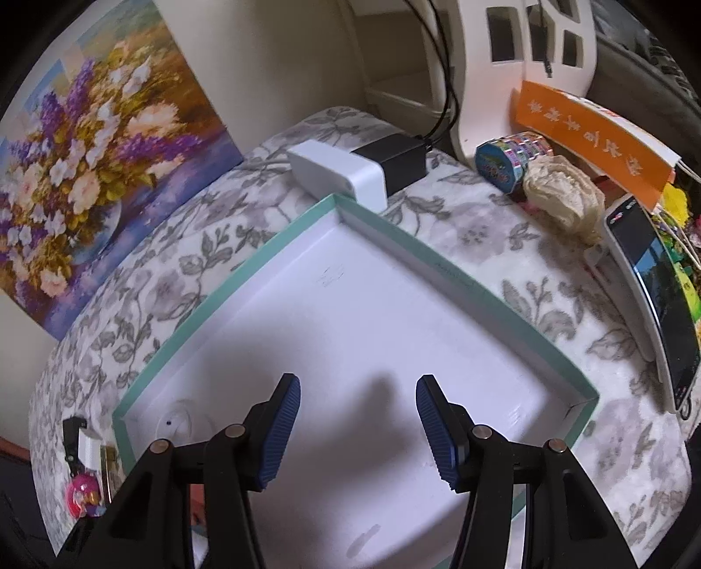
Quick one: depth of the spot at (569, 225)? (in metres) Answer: roughly 0.151m
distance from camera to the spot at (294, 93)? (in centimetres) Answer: roughly 34.0cm
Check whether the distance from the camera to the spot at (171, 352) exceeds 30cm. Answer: no
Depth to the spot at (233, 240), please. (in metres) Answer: roughly 0.252m
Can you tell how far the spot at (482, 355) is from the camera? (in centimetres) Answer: roughly 14.7cm
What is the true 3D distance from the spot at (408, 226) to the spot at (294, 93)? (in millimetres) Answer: roughly 359mm
